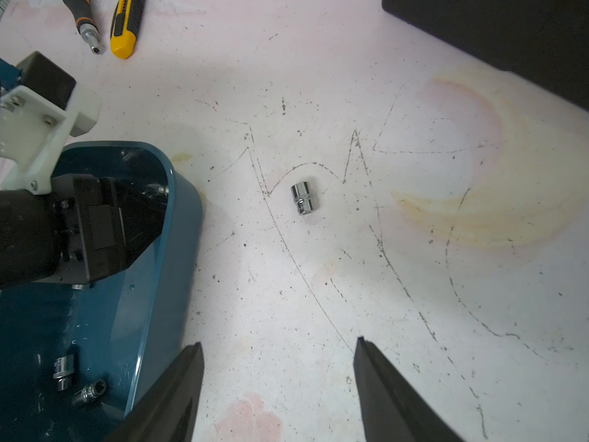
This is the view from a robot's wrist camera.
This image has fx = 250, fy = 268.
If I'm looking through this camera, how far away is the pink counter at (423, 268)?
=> 0.208 m.
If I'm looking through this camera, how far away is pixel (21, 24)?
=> 0.385 m.
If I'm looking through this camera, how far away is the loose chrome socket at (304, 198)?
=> 0.219 m.
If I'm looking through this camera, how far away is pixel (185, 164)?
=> 0.269 m.
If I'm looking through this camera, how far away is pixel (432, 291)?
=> 0.204 m.
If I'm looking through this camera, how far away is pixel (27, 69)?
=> 0.143 m.
